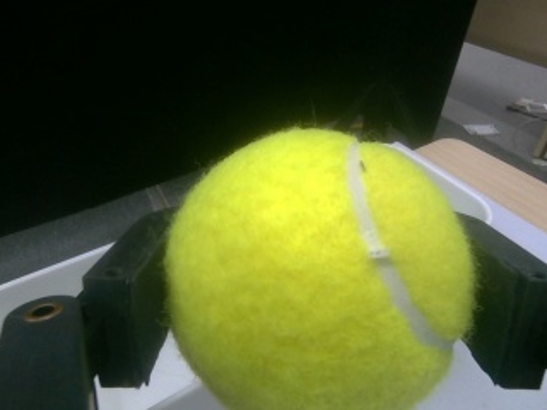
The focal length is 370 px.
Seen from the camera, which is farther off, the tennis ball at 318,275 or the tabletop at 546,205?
tabletop
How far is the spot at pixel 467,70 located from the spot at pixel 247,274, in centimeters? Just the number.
259.7
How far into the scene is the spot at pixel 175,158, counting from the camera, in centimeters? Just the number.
115.5
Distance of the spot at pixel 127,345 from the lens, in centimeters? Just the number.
6.7
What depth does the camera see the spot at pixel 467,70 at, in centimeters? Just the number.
222.8
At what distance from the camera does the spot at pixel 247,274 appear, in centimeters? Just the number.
6.2
